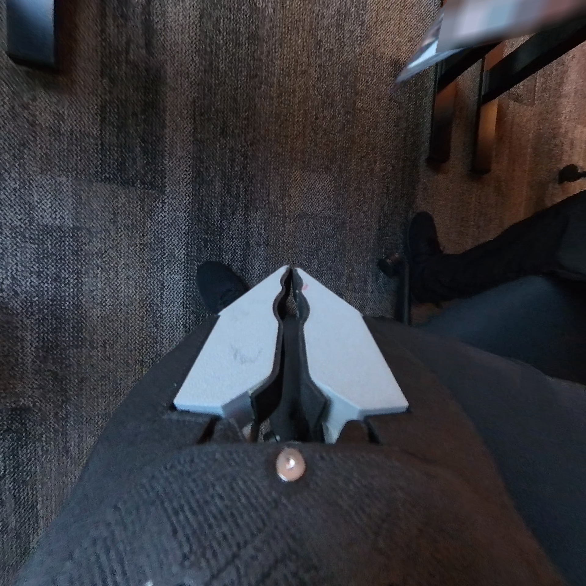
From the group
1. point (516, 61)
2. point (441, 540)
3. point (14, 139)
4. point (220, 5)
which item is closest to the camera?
point (441, 540)

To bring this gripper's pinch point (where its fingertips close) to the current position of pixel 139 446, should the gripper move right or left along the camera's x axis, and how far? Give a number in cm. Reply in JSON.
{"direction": "left", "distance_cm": 3.5}

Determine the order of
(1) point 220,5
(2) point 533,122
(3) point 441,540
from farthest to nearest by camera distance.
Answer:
1. (2) point 533,122
2. (1) point 220,5
3. (3) point 441,540

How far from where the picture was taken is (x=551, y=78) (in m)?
0.943

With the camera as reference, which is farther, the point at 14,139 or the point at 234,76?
the point at 234,76

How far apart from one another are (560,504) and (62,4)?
1014 millimetres

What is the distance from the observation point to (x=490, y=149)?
85.4cm

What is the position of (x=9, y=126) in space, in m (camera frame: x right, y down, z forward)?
(-0.580, -0.340, 0.502)

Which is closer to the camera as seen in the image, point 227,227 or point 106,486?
point 106,486

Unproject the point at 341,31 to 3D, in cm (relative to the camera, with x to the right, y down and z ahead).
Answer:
(13.8, -73.7, 69.4)

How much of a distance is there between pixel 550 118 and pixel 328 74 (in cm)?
94.3

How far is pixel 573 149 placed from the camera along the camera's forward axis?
1007 millimetres

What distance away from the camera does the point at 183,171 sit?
605mm

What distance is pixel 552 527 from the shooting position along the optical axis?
0.390 ft

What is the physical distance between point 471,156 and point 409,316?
2.005 ft

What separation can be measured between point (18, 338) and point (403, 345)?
2.512 ft

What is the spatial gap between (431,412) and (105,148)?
0.761 metres

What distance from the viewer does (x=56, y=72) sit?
1.699 feet

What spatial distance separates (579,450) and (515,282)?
0.284 meters

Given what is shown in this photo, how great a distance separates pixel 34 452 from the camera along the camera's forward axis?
562 mm

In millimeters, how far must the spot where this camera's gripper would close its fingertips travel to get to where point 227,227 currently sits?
547

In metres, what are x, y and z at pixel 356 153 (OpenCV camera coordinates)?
(0.192, -0.420, 0.739)

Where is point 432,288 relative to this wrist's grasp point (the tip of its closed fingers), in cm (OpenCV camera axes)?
(41.7, 0.3, 58.0)

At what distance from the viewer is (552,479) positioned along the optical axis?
0.130m

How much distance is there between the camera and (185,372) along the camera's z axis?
0.073 m

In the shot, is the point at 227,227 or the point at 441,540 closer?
the point at 441,540

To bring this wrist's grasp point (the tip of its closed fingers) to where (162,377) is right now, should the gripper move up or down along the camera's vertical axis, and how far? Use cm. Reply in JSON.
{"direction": "down", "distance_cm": 4.0}
